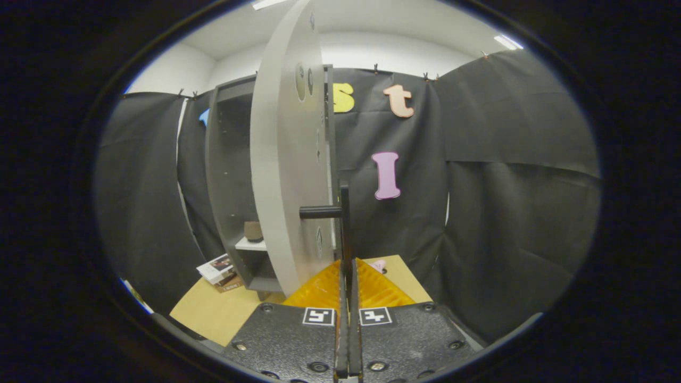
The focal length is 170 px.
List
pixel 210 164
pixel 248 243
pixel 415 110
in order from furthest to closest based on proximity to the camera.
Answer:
pixel 415 110
pixel 248 243
pixel 210 164

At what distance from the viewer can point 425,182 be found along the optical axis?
101.1 cm

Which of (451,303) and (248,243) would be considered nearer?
(248,243)

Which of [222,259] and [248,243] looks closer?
[248,243]

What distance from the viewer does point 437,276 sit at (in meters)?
1.066

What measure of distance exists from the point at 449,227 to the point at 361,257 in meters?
0.656

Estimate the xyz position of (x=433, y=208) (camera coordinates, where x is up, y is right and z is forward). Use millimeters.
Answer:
(-111, 588, 1039)

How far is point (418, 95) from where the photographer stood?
90.1cm

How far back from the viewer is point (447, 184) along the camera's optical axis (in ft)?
3.283

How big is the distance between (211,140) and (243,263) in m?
0.517

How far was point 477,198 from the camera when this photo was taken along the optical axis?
0.754 meters

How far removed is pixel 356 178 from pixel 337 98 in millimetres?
592

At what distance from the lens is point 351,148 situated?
0.965 m

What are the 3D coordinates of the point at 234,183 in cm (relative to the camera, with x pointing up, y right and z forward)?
(4.5, -41.2, 54.2)

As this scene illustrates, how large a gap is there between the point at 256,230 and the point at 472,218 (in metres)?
1.090

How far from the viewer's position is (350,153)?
38.21 inches

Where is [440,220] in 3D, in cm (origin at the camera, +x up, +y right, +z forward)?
(-21.4, 66.0, 105.1)

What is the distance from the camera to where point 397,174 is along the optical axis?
1.004 m

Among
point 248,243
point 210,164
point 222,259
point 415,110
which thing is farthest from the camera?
point 415,110

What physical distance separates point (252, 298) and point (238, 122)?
0.868 metres

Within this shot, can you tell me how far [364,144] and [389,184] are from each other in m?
0.311

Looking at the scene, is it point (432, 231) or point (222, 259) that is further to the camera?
point (432, 231)

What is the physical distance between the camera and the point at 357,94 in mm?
906
